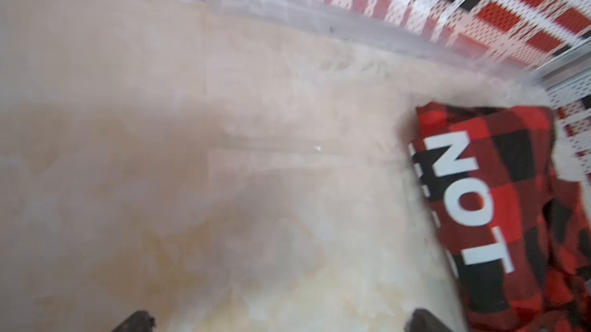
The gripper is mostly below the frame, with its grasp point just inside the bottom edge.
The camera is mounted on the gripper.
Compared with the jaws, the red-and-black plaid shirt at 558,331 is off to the right.
